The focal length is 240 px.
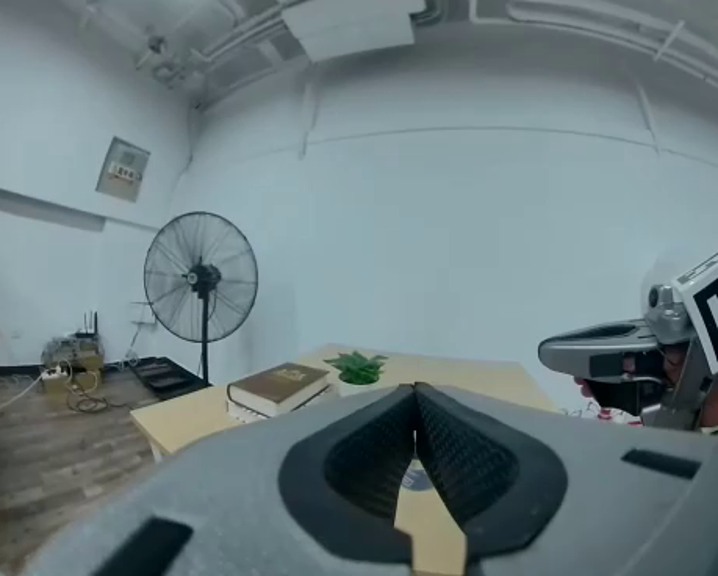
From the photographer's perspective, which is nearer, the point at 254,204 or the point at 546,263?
the point at 546,263

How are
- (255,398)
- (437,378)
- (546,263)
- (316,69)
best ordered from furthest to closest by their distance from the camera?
(316,69) → (546,263) → (437,378) → (255,398)

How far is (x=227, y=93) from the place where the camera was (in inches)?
77.50

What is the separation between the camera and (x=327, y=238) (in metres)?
1.499

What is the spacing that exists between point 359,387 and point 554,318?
3.667 ft

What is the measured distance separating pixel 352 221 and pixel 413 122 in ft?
2.545

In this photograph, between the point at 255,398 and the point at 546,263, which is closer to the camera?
the point at 255,398

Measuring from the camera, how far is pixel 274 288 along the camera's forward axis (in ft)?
5.421

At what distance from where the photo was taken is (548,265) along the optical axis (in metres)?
1.004

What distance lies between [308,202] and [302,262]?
0.409m

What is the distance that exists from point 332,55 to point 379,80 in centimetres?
41.8

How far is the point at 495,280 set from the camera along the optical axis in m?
1.118

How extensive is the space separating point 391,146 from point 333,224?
0.632m

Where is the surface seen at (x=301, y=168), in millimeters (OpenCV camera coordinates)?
(-444, -857, 1604)

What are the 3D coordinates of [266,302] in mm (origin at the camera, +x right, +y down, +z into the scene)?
(-656, 110, 1678)

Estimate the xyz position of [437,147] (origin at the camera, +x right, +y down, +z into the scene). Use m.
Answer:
(0.455, -0.861, 1.240)

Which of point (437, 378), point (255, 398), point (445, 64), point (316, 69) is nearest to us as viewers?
point (255, 398)

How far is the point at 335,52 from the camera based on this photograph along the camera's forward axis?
1300mm

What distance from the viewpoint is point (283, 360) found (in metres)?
1.619

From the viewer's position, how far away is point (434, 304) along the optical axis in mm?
1243

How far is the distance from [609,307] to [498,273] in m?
0.696

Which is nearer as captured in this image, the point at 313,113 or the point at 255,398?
the point at 255,398

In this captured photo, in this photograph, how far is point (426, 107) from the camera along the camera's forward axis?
1.269 metres
